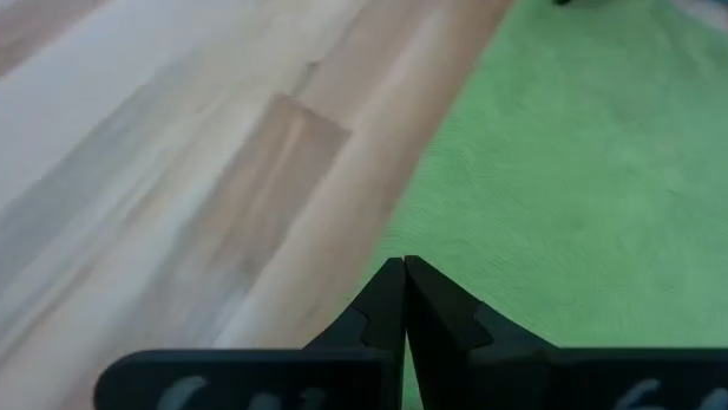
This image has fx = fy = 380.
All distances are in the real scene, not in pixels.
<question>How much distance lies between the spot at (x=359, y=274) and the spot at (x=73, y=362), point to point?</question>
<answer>Around 9.4 centimetres</answer>
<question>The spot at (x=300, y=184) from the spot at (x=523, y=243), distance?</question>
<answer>Around 9.7 centimetres</answer>
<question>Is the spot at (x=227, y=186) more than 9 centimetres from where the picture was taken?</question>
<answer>Yes</answer>
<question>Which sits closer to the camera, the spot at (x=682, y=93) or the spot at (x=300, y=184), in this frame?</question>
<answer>The spot at (x=300, y=184)</answer>
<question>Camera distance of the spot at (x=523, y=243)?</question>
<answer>Around 16.1 centimetres</answer>
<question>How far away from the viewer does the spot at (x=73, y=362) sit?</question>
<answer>Around 11.5 centimetres</answer>
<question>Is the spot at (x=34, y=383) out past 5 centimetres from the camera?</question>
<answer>Yes</answer>
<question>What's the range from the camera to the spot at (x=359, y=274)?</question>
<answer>Around 14.3 centimetres</answer>
